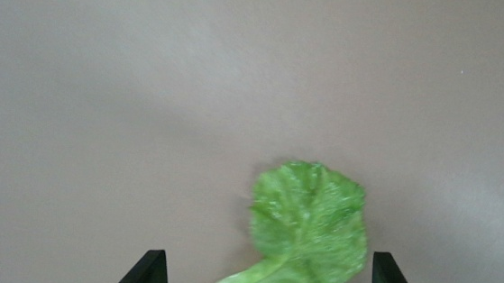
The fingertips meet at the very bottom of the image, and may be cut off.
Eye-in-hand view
**Question:** How far ahead of your fingertips is the leaf, counting only the way the gripper faces, in cm? Just the number.
**Answer:** 16.9

**Question:** Looking at this frame, should the TCP go left to align with the leaf?
**Answer:** No.

